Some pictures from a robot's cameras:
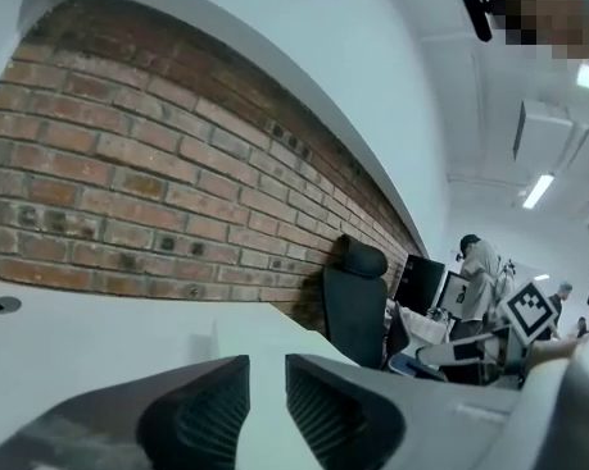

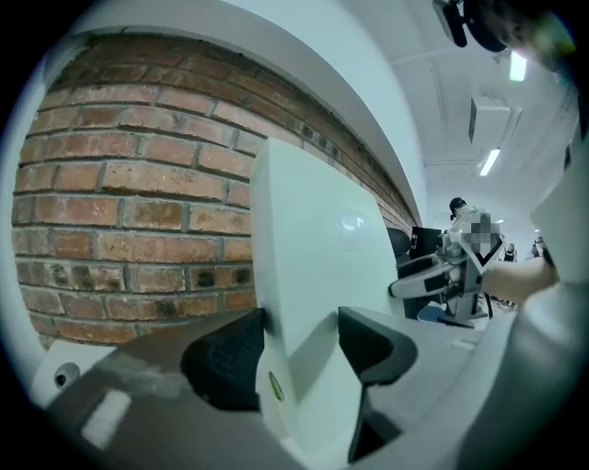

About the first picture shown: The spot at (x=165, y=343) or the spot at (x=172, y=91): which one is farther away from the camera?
the spot at (x=172, y=91)
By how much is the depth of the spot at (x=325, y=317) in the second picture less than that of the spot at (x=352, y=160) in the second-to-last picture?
79.4 cm
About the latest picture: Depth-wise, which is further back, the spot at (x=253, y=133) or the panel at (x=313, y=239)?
the spot at (x=253, y=133)
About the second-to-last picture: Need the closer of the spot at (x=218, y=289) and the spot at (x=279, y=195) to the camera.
the spot at (x=218, y=289)
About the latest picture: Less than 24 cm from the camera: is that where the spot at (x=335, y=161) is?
no
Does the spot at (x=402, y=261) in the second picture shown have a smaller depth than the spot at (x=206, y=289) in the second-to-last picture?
no
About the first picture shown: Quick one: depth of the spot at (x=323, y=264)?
86.5 cm
